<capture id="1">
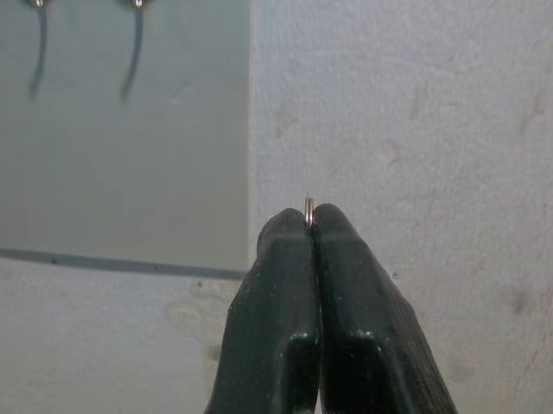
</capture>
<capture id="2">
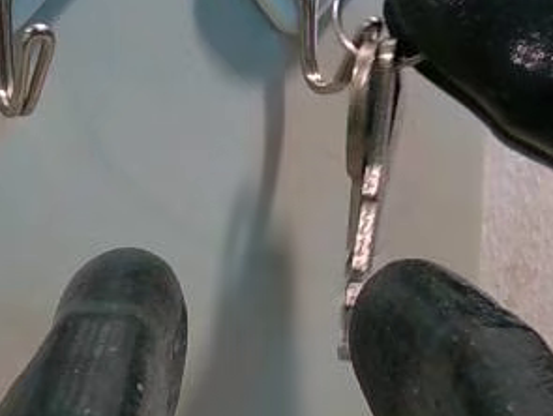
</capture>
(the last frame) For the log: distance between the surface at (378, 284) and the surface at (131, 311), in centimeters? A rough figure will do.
approximately 4 centimeters
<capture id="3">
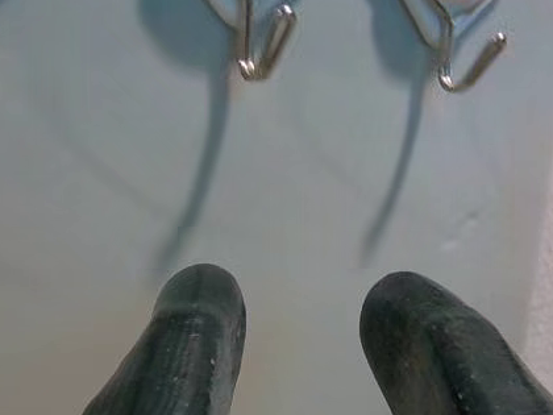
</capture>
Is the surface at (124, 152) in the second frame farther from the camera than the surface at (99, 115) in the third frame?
yep
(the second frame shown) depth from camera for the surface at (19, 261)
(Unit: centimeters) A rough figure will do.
approximately 13 centimeters
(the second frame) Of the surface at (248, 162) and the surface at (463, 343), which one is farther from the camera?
the surface at (248, 162)
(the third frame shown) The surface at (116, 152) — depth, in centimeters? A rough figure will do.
approximately 12 centimeters
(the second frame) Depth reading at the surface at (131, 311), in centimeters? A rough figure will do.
approximately 8 centimeters
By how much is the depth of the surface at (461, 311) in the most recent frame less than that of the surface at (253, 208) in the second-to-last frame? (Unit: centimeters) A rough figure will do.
7 centimeters
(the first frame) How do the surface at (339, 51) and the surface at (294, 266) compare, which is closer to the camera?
the surface at (294, 266)
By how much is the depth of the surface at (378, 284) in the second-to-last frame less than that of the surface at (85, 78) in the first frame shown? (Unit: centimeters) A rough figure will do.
10 centimeters
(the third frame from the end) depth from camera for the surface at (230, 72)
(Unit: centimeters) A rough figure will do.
approximately 19 centimeters
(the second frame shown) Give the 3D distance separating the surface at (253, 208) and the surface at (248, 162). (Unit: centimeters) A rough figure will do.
approximately 1 centimeter
